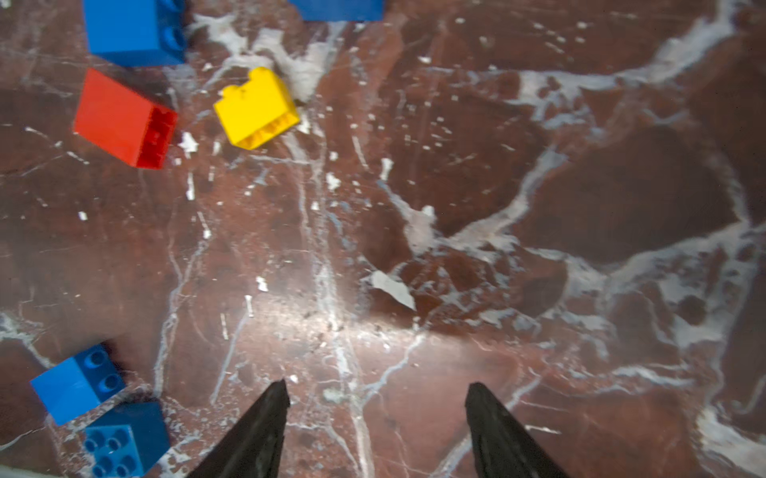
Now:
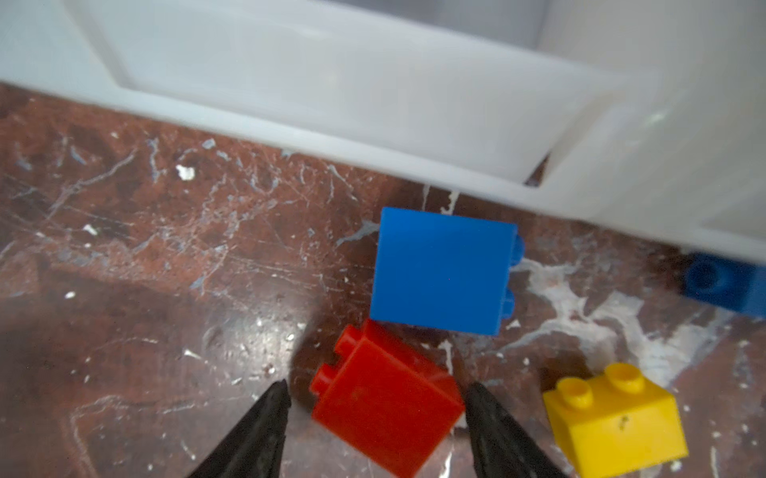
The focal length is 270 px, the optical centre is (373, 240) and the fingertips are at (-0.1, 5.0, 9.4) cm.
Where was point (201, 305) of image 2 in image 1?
[30, 93]
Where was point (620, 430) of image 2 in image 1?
[242, 99]
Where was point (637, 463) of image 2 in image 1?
[259, 123]
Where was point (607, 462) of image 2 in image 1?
[241, 126]
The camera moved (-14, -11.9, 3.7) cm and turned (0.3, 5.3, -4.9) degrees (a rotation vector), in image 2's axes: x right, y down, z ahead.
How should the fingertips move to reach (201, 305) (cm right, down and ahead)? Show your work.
Match in image 1: (30, 93)
Lens distortion: small
Corrected for the turn = (30, 93) rotated by (-0.3, -5.3, 4.9) degrees = (-26, 41)
Parallax in y = 41 - 305 = -264 px
Pixels from centre = 41 - 240 = -199 px
Depth = (focal length · move down - pixels from centre · move ahead) / parallax = (270 · (-11.9) - (-199) · 3.7) / (-264) = (-3213 - (-736.3)) / (-264) = -2476.7 / (-264) = 9.4 cm
Right of the camera ≈ -6.0 cm
Down from the camera ≈ 2.1 cm
From the fingertips = (right, down, depth) - fingertips = (-6.0, 2.1, 9.4) - (-0.1, 5.0, 9.4) = (-5.9, -2.9, 0.0) cm
Between the fingers? no
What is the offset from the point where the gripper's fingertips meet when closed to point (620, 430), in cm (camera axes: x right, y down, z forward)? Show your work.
Match in image 1: (242, 99)
Lens distortion: small
Corrected for the turn = (242, 99) rotated by (-0.3, -5.3, 4.9) degrees = (223, 82)
Parallax in x = 223 - 620 = -397 px
Pixels from centre = 223 - 373 = -150 px
Depth = (focal length · move right - pixels from centre · move ahead) / parallax = (270 · (-14) - (-150) · 3.7) / (-397) = (-3780 - (-555)) / (-397) = -3225 / (-397) = 8.1 cm
Right of the camera ≈ 7.5 cm
Down from the camera ≈ 5.4 cm
From the fingertips = (right, down, depth) - fingertips = (7.5, 5.4, 8.1) - (-0.1, 5.0, 9.4) = (7.6, 0.4, -1.3) cm
Between the fingers? no
